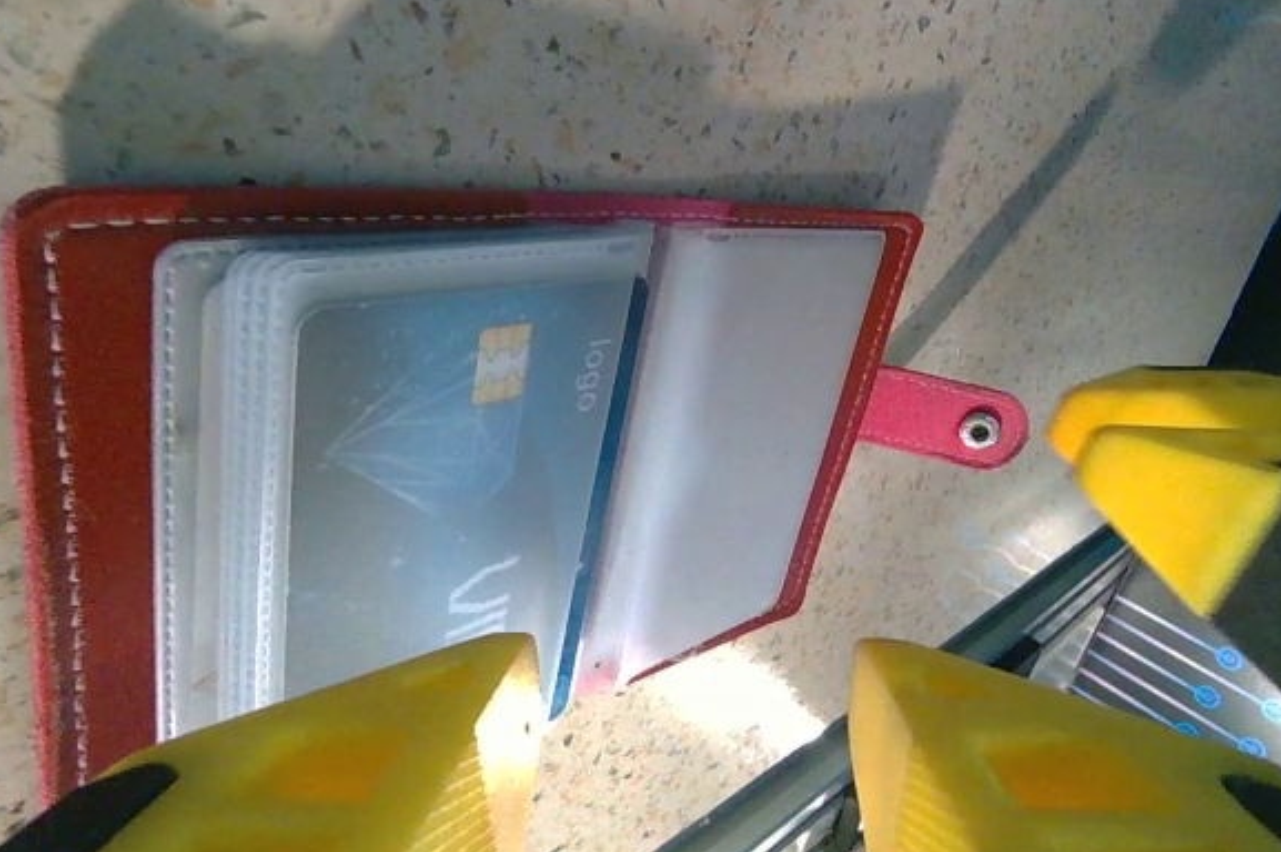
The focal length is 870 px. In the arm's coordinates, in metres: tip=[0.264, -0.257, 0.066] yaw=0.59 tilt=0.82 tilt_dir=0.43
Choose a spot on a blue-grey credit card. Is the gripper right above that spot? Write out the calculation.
Blue-grey credit card: pixel (449, 478)
Spot straight below the gripper: (461, 492)
Gap right in the picture ≈ -0.001 m
Gap up in the picture ≈ 0.003 m
Picture right, in the arm's axes = (cos(yaw), sin(yaw)) = (cos(0.59), sin(0.59)) = (0.831, 0.556)
Picture up, in the arm's axes = (-sin(yaw), cos(yaw)) = (-0.556, 0.831)
Move = gap right * picture right + gap up * picture up = -0.001 * (0.831, 0.556) + 0.003 * (-0.556, 0.831) = (-0.002, 0.002) m
New position = tip + move = (0.264, -0.257) + (-0.002, 0.002) = (0.262, -0.255) m
Length of the move = sqrt((-0.002)^2 + 0.002^2) = 0.003 m
Lined up (within 0.02 m)? 0.003 < 0.02, so yes
